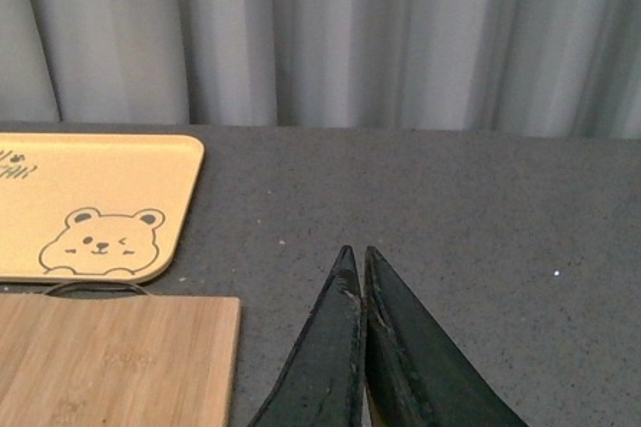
the spot where the bear drawing @ (99, 244) is: what camera-relative move (left/right, up/down, forward/back) gets the bamboo cutting board @ (26, 380) there? Roughly is fine.
0 cm right, 7 cm up, 13 cm forward

Would the bear drawing be narrow enough to fit between fingers spread 16 cm apart? Return a boolean.
True

